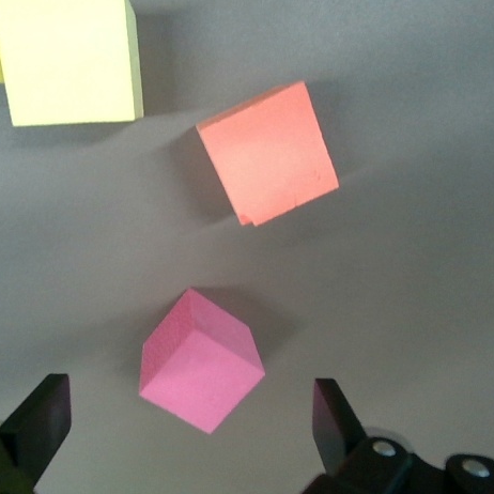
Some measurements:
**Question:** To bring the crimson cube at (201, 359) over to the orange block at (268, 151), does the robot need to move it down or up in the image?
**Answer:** up

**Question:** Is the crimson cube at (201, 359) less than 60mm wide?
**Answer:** no

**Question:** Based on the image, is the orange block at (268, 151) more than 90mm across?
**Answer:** no

